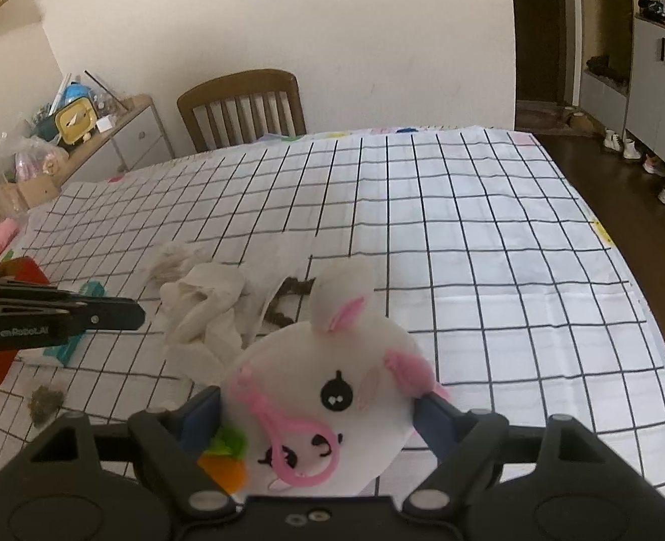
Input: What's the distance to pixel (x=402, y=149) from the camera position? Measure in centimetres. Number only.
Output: 51.0
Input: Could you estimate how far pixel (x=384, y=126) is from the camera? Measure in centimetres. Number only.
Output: 124.2
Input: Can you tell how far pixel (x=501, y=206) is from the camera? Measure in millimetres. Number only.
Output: 382
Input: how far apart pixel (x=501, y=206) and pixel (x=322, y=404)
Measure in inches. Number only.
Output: 13.7
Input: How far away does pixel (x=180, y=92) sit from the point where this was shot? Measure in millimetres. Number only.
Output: 1157
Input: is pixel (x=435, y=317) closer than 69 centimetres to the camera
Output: yes
